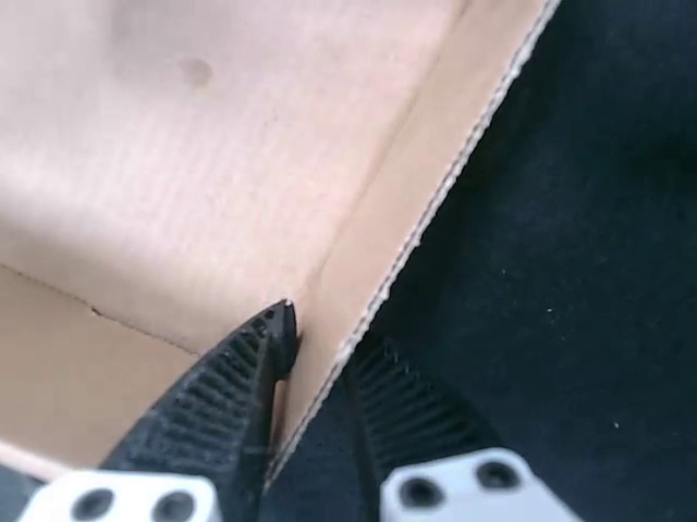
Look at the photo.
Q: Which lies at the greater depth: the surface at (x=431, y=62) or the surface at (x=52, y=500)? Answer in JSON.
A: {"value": "surface at (x=431, y=62)"}
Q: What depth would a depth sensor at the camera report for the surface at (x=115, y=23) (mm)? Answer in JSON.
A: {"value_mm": 131}
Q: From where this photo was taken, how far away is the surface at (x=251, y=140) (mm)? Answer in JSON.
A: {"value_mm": 138}
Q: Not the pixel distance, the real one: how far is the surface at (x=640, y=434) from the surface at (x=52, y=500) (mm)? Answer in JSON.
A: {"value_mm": 158}
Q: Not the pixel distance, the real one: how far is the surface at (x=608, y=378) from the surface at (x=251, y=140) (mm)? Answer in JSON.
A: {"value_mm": 126}
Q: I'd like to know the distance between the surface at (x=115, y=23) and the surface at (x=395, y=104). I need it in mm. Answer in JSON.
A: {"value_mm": 77}
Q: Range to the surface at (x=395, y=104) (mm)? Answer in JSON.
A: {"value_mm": 134}
